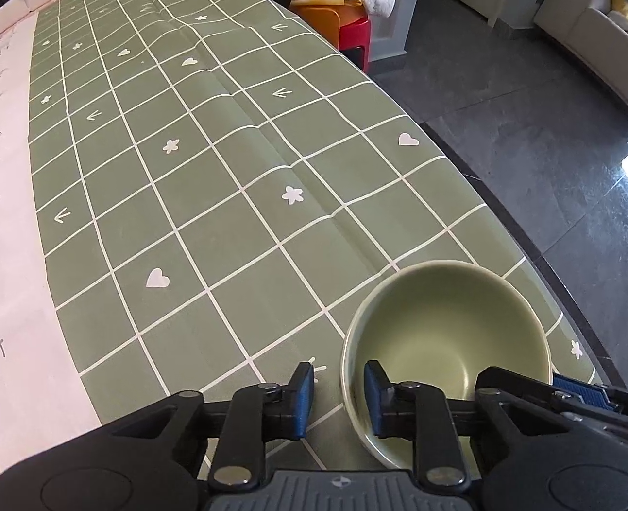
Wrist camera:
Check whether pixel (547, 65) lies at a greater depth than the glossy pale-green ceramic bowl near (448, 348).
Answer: yes
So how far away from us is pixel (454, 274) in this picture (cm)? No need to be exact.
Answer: 15 centimetres
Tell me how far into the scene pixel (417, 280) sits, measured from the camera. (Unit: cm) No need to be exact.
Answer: 16 centimetres
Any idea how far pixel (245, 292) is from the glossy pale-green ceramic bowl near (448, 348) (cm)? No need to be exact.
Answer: 11 centimetres
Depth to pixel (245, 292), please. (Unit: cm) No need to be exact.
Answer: 20 centimetres
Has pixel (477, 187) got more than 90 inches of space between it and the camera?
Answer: no
